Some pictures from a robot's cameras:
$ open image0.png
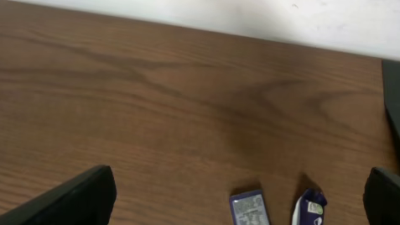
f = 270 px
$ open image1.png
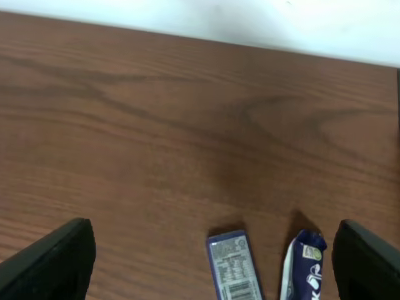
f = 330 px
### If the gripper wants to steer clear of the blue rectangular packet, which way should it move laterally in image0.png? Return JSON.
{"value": "left"}

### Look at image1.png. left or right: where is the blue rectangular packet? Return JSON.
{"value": "right"}

